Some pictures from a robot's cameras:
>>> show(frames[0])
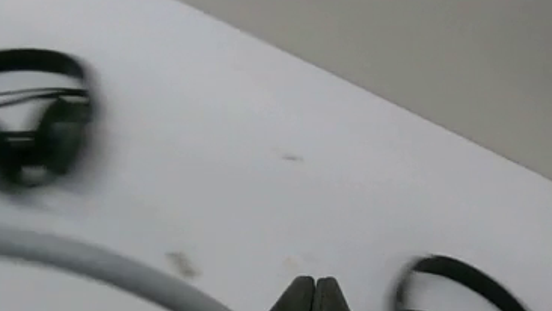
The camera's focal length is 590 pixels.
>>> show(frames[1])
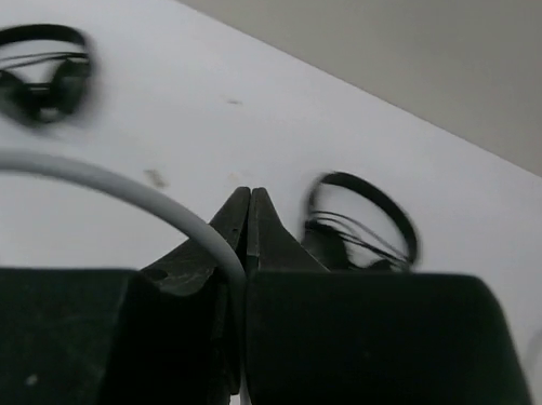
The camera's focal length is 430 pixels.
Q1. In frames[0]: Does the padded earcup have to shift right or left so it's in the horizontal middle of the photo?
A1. Right

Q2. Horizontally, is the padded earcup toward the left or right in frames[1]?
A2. Left

